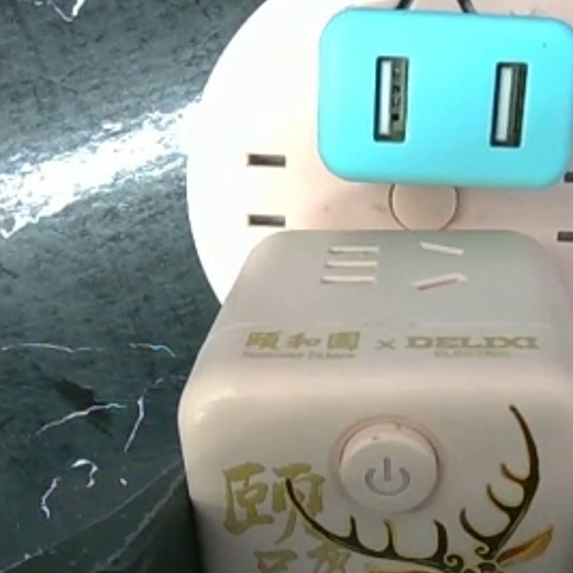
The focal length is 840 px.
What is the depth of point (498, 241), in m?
0.148
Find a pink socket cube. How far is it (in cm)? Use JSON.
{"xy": [385, 483], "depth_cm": 11.0}
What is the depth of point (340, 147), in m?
0.130
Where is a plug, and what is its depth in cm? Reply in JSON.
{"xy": [449, 99], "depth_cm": 12.7}
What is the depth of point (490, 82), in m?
0.126
